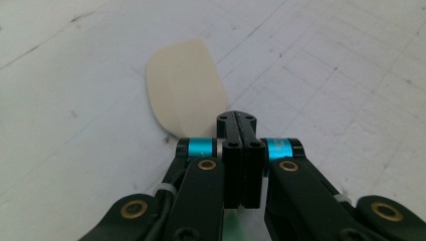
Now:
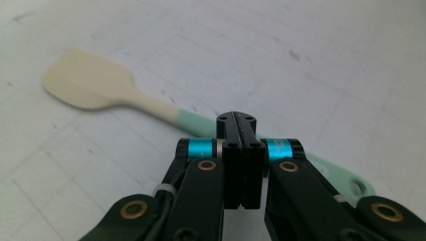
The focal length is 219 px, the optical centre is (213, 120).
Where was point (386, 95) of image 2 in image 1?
out of view
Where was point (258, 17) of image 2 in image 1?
[379, 44]
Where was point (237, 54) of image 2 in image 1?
[359, 99]
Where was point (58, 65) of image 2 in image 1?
[129, 92]
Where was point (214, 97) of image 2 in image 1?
[338, 164]
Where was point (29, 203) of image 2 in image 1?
out of view
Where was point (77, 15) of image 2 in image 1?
[145, 20]
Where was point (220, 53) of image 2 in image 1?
[336, 96]
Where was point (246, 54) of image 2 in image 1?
[371, 101]
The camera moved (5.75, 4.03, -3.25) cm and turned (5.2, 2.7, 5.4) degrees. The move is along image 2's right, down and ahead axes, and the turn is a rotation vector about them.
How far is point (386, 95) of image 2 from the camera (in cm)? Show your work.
In image 1: out of view, so can't triangulate
Depth by eye ≈ 13.6 cm
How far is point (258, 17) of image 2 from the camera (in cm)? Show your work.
In image 1: (379, 44)
Lens distortion: small
Without the rotation = (379, 44) rotated by (-5.2, -2.7, -5.4) degrees = (352, 54)
Disparity in x = 352 - 258 = 94 px
Pixels from centre = 352 - 213 = 139 px
Depth = (focal length · move right - pixels from centre · move ahead) / disparity = (219 · 5.75 - 139 · (-3.25)) / 94 = (1259.25 - (-451.75)) / 94 = 1711 / 94 = 18.2 cm
